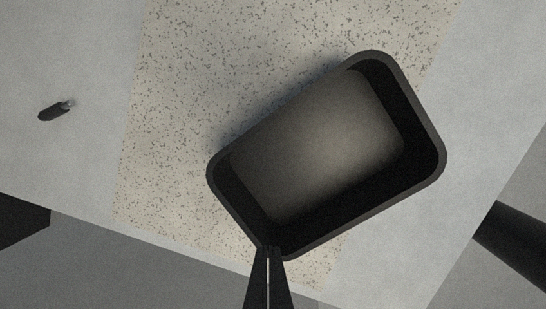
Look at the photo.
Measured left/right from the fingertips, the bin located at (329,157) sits 8 cm right.
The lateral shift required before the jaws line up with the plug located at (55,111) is 26 cm left.
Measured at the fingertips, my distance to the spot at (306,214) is 19 cm.
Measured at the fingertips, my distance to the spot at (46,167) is 38 cm.
